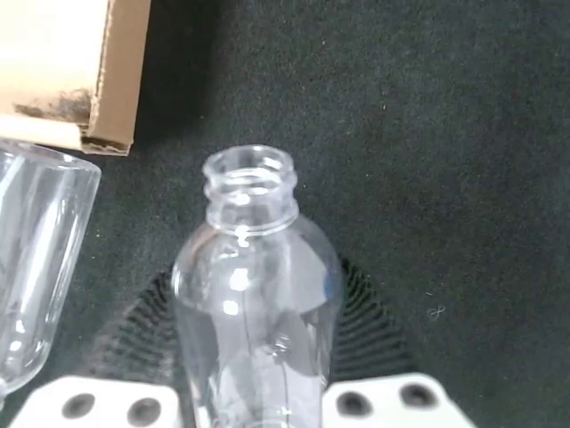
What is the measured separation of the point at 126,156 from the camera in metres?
0.17

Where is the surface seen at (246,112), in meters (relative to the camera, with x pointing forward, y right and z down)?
(0.173, -0.014, -0.041)

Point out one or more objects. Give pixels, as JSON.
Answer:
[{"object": "open-necked clear bottle", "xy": [254, 276]}]

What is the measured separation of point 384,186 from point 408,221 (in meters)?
0.02

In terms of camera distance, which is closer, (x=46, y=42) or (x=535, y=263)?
(x=46, y=42)

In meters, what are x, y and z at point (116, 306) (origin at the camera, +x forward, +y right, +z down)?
(0.175, -0.070, 0.042)

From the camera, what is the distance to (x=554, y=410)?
0.642 feet

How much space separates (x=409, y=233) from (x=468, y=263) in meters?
0.03

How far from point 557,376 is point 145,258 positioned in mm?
202

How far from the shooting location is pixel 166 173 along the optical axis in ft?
0.56

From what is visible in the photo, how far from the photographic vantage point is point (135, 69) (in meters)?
0.16

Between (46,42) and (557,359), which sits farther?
(557,359)

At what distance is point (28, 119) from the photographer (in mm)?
114

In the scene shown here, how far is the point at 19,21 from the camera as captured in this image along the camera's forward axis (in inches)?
6.22

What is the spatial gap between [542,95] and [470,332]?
11.2 centimetres

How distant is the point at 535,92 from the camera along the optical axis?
181 mm

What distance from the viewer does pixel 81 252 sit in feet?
0.56
